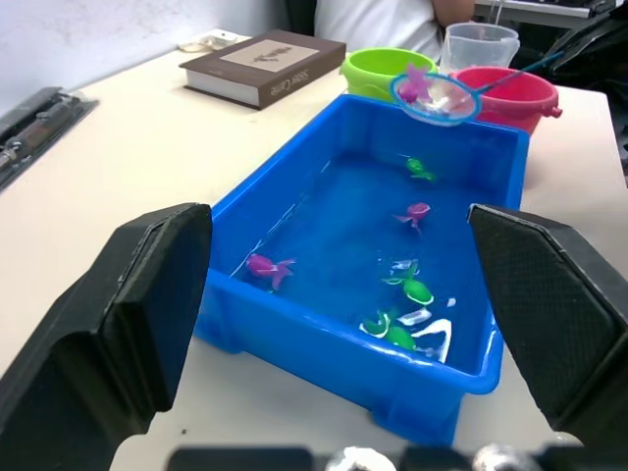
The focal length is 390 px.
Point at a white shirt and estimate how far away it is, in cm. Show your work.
Pixel: (363, 24)
Endpoints: (315, 29), (438, 29)
Size in the image = 438 − 315 = 123 px
Actual size ≈ 31.0 cm
Depth = focal length × actual size ÷ size in the image = 390 × 31.0 ÷ 123 = 98.3 cm
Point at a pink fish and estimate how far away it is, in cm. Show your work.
Pixel: (258, 264)
Endpoints: (249, 269), (289, 275)
Size in the image = √((289 − 249)² + (275 − 269)²) = 40 px
Actual size ≈ 3.1 cm
Depth = focal length × actual size ÷ size in the image = 390 × 3.1 ÷ 40 = 30.2 cm
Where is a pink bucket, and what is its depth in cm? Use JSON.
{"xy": [517, 103], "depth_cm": 35.9}
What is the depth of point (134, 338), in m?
0.06
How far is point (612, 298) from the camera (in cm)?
5.7
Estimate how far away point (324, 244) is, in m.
0.33
